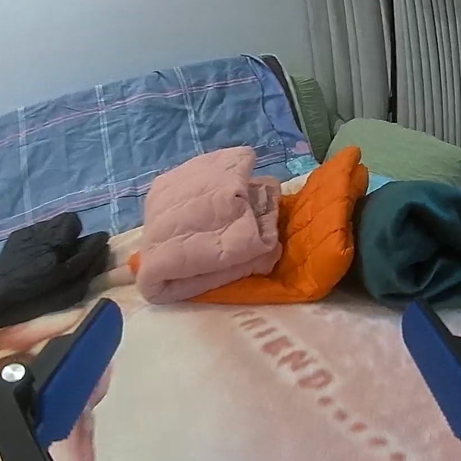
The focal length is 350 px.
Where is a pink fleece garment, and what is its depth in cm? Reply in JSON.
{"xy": [211, 231], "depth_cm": 48.6}
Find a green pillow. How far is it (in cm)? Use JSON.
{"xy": [396, 152], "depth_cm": 96.1}
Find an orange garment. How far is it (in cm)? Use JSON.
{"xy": [315, 216], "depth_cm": 48.2}
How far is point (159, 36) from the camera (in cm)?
127.3
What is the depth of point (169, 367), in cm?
35.1
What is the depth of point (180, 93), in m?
1.201
